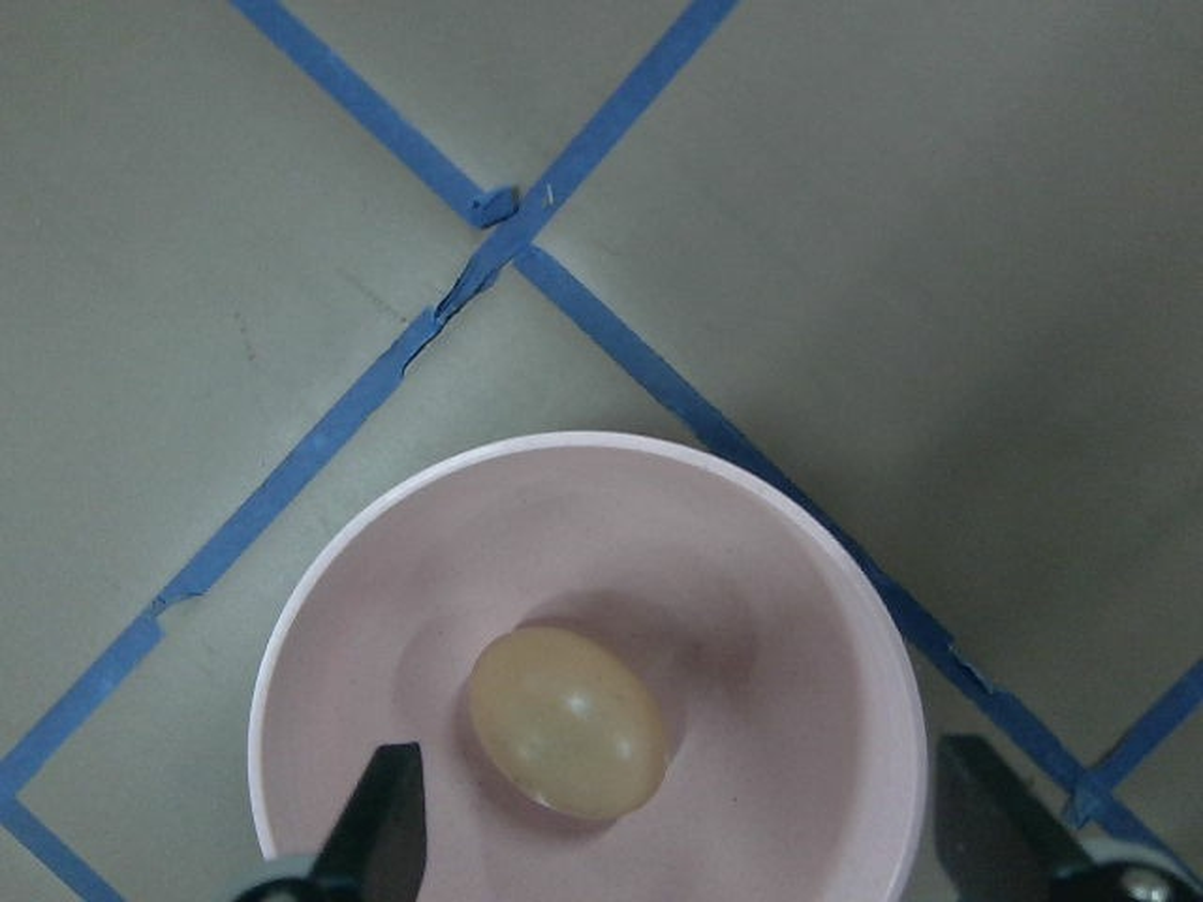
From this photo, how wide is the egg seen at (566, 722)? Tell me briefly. 56 mm
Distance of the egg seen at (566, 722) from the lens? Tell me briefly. Roughly 214 mm.
